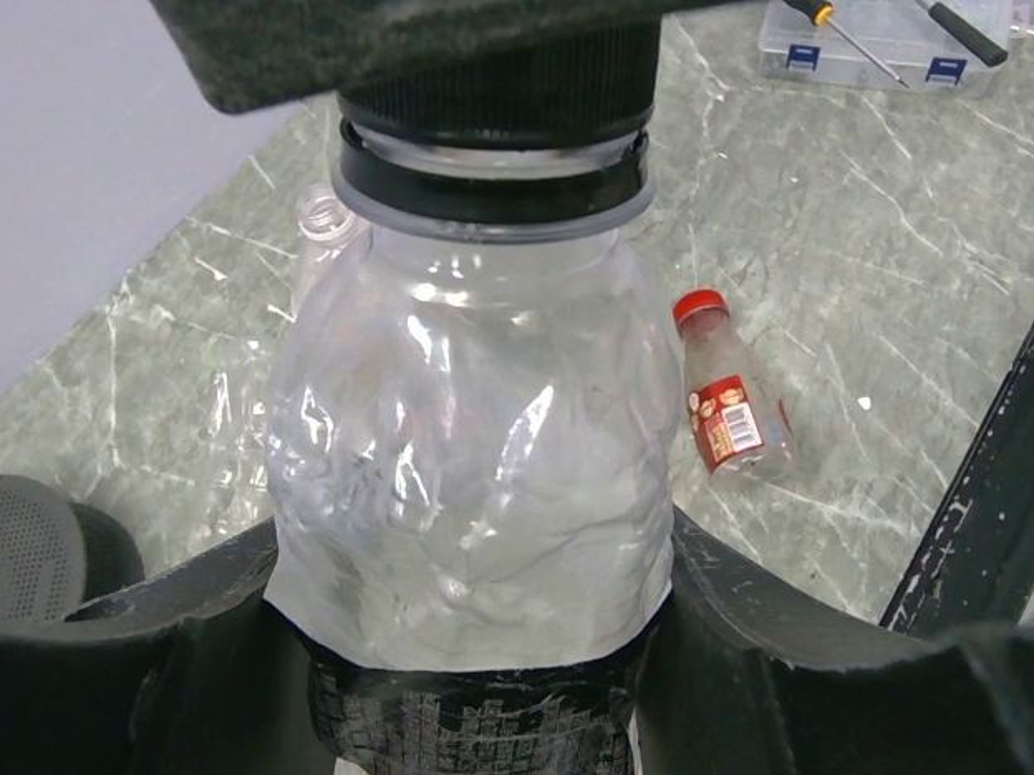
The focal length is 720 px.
Question: If the image is revealed gradually from the bottom up, which of the black cap seen at [557, 95] or the small bottle seen at [743, 431] appears first?
Answer: The small bottle

Question: If a scanner swept across the photo starting from its left edge, which would it reach first, the small bottle seen at [743, 431] or the black cap seen at [557, 95]?
Answer: The black cap

Question: If the two objects were actually the same size, which would look bigger in the image, the small bottle seen at [743, 431] or the larger bottle seen at [479, 385]?
Answer: The larger bottle

Question: If I'm facing the camera, should I look to my right or left of the larger bottle seen at [479, 385] to find the small bottle seen at [743, 431]?
Answer: Left

Question: Using top-left origin pixel coordinates, which of the black cap seen at [557, 95] or the small bottle seen at [743, 431] has the maximum vertical coordinate?
Answer: The small bottle

